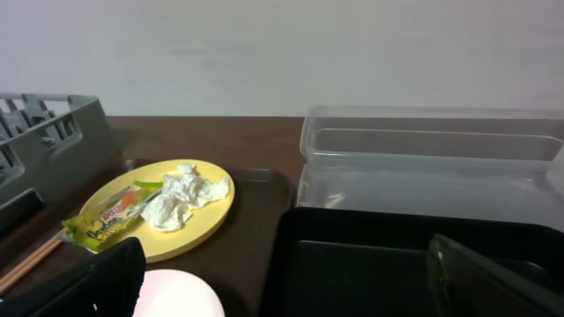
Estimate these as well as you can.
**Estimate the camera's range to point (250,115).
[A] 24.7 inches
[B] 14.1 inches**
A

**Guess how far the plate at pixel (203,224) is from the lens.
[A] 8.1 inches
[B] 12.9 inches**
B

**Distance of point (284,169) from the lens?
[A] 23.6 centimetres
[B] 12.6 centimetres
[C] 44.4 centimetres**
C

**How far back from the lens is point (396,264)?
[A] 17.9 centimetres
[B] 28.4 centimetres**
B

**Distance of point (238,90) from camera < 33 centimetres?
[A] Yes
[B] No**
B

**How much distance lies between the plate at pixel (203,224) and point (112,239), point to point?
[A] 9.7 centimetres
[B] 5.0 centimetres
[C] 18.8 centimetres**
A

